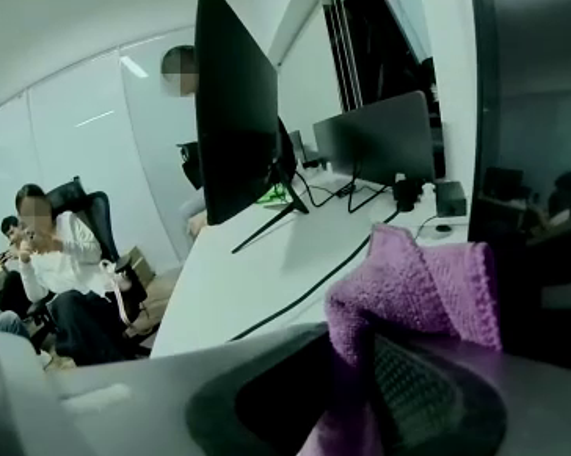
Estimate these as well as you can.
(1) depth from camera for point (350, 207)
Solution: Roughly 614 millimetres
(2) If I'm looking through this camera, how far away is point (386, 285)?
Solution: Roughly 87 millimetres
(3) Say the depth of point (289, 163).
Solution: Roughly 1115 millimetres
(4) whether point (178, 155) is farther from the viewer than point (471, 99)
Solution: Yep
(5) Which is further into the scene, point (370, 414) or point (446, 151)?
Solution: Point (446, 151)
